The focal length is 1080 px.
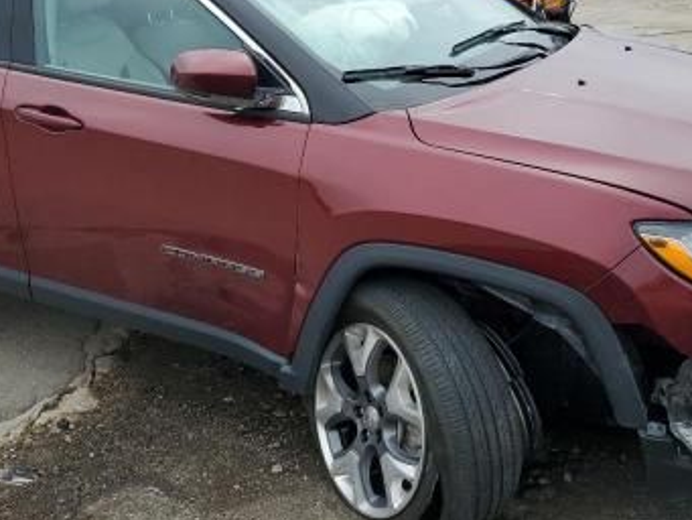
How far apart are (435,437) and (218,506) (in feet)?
2.66

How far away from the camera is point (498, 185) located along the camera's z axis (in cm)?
260

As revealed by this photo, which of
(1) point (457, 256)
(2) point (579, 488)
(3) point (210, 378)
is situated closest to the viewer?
(1) point (457, 256)

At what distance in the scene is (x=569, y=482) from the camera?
127 inches

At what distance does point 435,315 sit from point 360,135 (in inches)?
20.1

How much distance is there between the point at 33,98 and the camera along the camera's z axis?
3.42 m

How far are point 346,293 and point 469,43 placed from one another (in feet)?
3.56

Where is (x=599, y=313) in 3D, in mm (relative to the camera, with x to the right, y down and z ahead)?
(588, 124, 2532)

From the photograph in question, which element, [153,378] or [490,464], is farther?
[153,378]

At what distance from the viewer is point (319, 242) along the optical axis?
2.87m

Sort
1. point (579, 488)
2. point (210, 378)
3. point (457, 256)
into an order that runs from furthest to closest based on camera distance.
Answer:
point (210, 378) > point (579, 488) > point (457, 256)

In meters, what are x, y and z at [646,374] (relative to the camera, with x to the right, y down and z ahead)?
(0.73, 0.28, 2.68)

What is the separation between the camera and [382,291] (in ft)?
9.24

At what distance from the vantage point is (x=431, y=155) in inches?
107

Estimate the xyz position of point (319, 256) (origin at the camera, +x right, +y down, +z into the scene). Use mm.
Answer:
(-71, -9, 2885)

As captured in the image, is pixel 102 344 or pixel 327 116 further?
pixel 102 344

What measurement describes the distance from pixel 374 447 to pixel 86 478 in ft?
3.16

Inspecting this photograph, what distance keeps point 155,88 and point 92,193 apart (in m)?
0.40

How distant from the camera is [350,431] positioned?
10.3ft

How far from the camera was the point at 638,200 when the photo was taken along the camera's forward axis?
2500 mm

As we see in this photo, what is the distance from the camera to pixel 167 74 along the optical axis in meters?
3.23

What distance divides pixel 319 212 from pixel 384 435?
0.64 meters
